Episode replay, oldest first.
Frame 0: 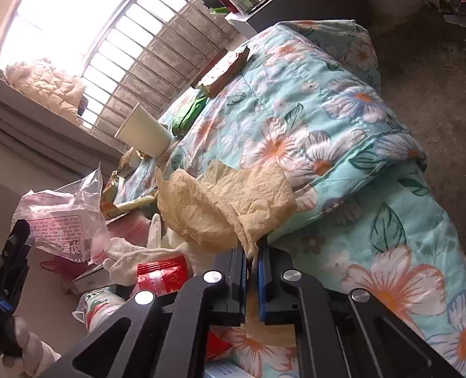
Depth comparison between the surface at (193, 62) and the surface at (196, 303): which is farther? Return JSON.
{"value": "surface at (193, 62)"}
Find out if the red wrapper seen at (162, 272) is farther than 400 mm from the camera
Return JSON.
{"value": false}
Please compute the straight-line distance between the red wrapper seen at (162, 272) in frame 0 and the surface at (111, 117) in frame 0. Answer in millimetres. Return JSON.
{"value_mm": 2534}
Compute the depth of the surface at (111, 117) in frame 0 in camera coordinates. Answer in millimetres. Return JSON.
{"value_mm": 2142}
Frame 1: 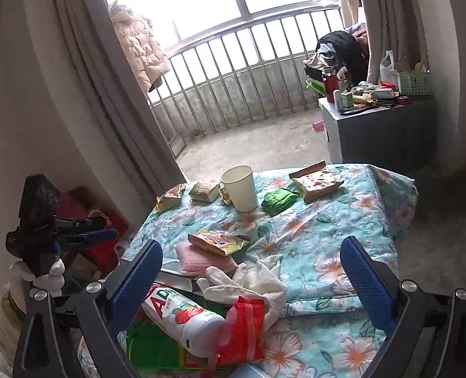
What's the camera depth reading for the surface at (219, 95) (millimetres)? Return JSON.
{"value_mm": 2241}
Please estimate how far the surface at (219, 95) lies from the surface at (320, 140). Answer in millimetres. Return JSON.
{"value_mm": 1240}
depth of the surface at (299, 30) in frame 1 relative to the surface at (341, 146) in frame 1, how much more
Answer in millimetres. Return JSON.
{"value_mm": 714}
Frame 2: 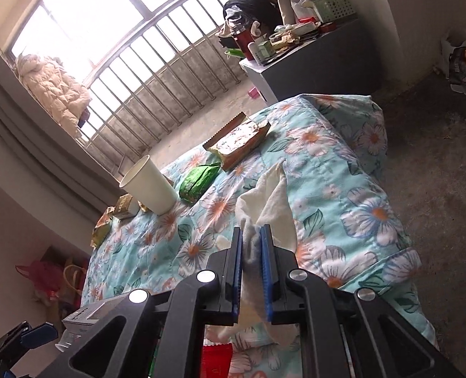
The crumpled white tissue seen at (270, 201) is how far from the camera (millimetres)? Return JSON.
{"value_mm": 137}
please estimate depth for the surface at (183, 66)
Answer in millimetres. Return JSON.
{"value_mm": 1876}
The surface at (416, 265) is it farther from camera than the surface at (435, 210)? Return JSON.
{"value": false}
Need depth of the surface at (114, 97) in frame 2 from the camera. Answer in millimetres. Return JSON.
{"value_mm": 1899}
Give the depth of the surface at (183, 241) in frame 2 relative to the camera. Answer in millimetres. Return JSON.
{"value_mm": 295}
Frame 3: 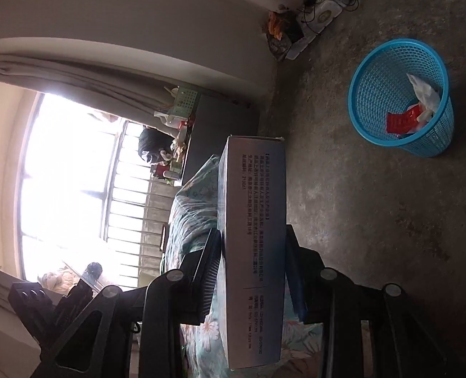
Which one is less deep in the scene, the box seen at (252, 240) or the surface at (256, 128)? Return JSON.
{"value": "box seen at (252, 240)"}
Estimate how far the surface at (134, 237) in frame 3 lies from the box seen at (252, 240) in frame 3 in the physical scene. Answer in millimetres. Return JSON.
{"value_mm": 2646}
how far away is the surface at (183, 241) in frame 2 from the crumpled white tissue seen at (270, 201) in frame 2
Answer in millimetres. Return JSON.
{"value_mm": 194}
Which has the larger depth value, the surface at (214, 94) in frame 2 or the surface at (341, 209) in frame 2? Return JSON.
{"value": "surface at (214, 94) in frame 2"}
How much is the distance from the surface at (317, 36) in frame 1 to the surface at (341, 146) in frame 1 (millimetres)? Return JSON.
{"value_mm": 1484}
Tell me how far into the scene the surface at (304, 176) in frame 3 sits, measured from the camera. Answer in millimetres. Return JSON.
{"value_mm": 887}
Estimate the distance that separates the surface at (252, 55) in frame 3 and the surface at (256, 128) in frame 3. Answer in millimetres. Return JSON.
{"value_mm": 487}
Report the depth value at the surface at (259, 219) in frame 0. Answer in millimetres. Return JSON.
{"value_mm": 116}
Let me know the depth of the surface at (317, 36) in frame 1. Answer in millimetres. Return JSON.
{"value_mm": 1647}
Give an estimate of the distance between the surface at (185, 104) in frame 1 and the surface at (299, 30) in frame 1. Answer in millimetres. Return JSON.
{"value_mm": 1473}
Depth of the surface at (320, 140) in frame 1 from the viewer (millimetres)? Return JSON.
{"value_mm": 1564}
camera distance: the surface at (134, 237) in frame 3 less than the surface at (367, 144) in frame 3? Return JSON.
{"value": false}
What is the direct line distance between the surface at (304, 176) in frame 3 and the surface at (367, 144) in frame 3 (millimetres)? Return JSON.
{"value_mm": 326}
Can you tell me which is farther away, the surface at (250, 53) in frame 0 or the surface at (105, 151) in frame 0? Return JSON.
{"value": "surface at (105, 151) in frame 0"}
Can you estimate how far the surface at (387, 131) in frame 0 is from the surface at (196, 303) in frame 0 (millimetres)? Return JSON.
{"value_mm": 158}
